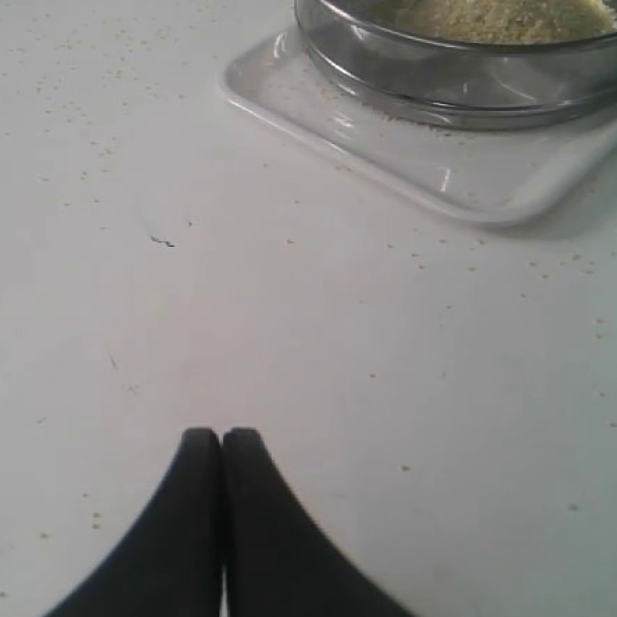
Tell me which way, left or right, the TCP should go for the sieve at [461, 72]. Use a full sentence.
From the hand's current position, the sieve at [461, 72] is to the right.
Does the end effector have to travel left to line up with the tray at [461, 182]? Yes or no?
no
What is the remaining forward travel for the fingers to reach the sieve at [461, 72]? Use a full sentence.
In the gripper's forward direction, the gap from the tips to the sieve at [461, 72] measures 22.8 cm.
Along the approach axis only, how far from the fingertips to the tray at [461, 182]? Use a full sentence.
Along the gripper's pointing direction, the tray at [461, 182] lies ahead of the fingertips by 21.3 cm.
